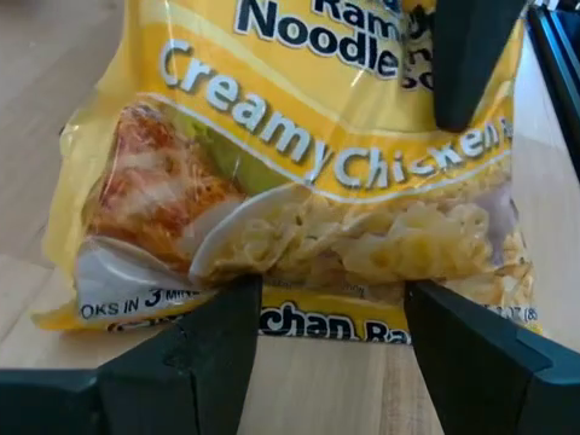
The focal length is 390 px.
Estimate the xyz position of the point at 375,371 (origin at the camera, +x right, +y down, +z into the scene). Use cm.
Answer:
(2.5, 4.5, 11.4)

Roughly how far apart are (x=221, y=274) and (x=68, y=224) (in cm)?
4.3

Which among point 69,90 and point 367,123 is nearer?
point 367,123

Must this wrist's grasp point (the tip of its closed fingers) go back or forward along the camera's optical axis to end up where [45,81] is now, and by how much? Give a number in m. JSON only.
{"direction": "forward", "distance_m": 0.026}

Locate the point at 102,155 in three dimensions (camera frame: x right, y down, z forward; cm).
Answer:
(-4.8, -1.6, 10.1)

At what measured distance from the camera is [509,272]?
0.11 m

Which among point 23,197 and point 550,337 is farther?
point 550,337

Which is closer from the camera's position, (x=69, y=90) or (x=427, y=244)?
(x=427, y=244)

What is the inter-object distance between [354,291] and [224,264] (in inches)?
1.54

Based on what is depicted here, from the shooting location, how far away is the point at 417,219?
0.331ft

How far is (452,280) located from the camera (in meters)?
0.11

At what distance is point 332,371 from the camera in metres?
0.11

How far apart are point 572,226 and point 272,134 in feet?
0.52

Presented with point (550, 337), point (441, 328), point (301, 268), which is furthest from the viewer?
point (550, 337)

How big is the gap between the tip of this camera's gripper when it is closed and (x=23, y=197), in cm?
9.3

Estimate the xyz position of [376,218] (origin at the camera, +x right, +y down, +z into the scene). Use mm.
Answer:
(22, 0, 100)

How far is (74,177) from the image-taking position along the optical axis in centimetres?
10.5

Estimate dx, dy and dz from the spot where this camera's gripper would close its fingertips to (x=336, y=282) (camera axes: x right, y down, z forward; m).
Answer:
(0.002, -0.002, 0.000)

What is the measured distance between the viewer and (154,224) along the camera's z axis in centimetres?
9.5

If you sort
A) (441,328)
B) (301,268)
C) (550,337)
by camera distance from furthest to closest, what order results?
(550,337)
(301,268)
(441,328)

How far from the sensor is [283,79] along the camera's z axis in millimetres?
94

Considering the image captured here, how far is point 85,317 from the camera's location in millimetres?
96

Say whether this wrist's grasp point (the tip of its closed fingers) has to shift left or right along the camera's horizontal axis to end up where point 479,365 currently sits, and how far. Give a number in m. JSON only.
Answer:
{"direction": "right", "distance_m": 0.022}

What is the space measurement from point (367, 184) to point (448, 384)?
0.05 metres

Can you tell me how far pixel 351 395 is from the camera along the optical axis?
10.8cm

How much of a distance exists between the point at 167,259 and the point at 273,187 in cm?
3.2
